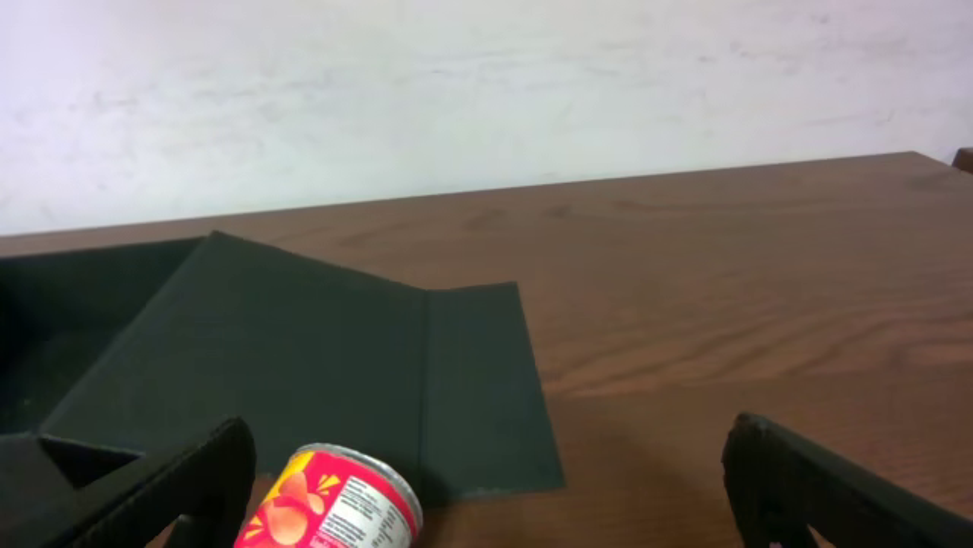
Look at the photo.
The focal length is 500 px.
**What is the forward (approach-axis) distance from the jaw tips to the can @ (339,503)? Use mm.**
Approx. 65 millimetres.

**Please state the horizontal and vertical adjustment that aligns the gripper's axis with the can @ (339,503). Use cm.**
Move the gripper 5.6 centimetres to the left and 9.0 centimetres down.

